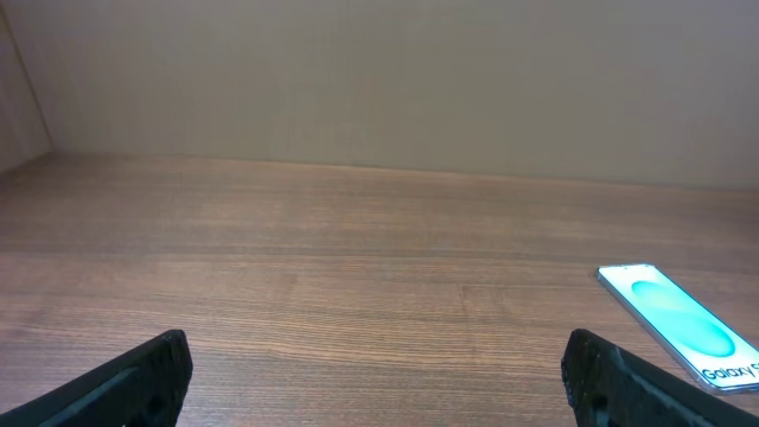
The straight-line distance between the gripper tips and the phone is 14.3 in.
